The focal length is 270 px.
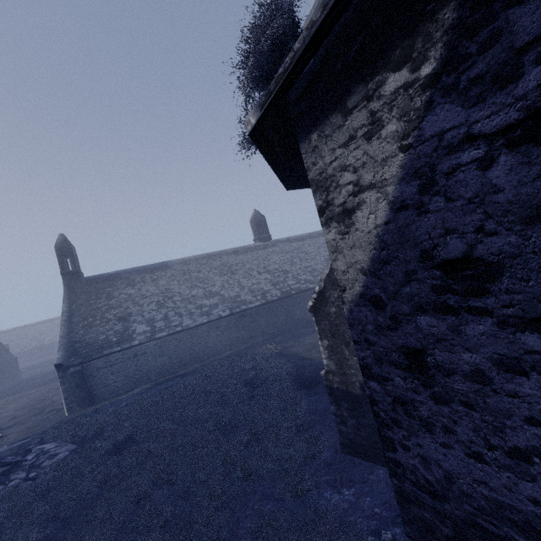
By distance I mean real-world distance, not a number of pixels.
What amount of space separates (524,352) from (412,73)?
7.55 ft

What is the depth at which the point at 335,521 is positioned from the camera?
5164mm

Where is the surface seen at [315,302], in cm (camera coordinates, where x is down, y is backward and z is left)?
(82, -700, -117)

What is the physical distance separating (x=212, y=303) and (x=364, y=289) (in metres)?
20.8

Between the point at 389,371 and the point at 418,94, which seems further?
the point at 389,371

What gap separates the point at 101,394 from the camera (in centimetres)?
1786

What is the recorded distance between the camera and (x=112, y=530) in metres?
6.52

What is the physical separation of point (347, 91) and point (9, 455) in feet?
61.6

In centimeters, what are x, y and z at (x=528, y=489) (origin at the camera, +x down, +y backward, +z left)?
(173, -213, -204)

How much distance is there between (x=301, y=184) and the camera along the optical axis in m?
7.19

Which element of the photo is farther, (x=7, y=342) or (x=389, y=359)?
(x=7, y=342)

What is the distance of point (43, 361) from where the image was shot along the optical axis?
5641 cm

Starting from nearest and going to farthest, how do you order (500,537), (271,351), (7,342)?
1. (500,537)
2. (271,351)
3. (7,342)

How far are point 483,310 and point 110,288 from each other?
2585cm

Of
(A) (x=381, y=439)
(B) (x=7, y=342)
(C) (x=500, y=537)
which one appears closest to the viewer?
(C) (x=500, y=537)

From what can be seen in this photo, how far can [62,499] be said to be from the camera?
8.00m

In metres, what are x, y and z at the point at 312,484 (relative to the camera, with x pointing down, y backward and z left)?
(5.16, -6.52, -1.01)

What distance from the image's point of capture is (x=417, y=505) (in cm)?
320

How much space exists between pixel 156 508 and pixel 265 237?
27307 millimetres

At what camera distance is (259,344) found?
21.6m

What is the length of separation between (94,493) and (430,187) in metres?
11.7

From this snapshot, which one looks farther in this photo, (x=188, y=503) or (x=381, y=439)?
(x=188, y=503)

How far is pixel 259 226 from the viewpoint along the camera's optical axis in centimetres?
3206
